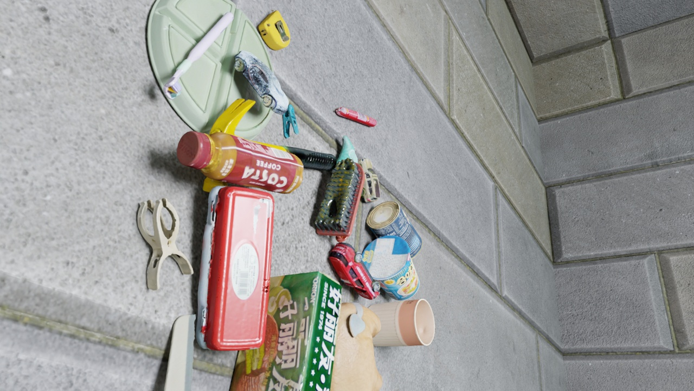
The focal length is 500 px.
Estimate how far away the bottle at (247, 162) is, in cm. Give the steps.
Opposite edges: (177, 146), (302, 177)
Physical span parallel to the image plane: about 16.1 cm
Apparent span = sqrt((302 - 177)^2 + (177 - 146)^2) = 129 px
Depth = focal length * physical span / apparent span = 500 * 16.1 / 129 = 62.4 cm
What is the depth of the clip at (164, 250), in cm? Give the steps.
Opposite edges: (142, 202), (156, 289)
Physical span parallel to the image plane: about 10.1 cm
Apparent span = sqrt((156 - 142)^2 + (289 - 202)^2) = 88 px
Depth = focal length * physical span / apparent span = 500 * 10.1 / 88 = 57.4 cm
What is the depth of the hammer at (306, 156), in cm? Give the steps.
Opposite edges: (203, 182), (335, 157)
Physical span parallel to the image plane: about 20.5 cm
Apparent span = sqrt((335 - 203)^2 + (182 - 157)^2) = 134 px
Depth = focal length * physical span / apparent span = 500 * 20.5 / 134 = 76.5 cm
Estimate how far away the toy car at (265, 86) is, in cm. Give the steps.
Opposite edges: (239, 52), (287, 111)
Physical span parallel to the image plane: about 10.7 cm
Apparent span = sqrt((287 - 239)^2 + (111 - 52)^2) = 76 px
Depth = focal length * physical span / apparent span = 500 * 10.7 / 76 = 70.4 cm
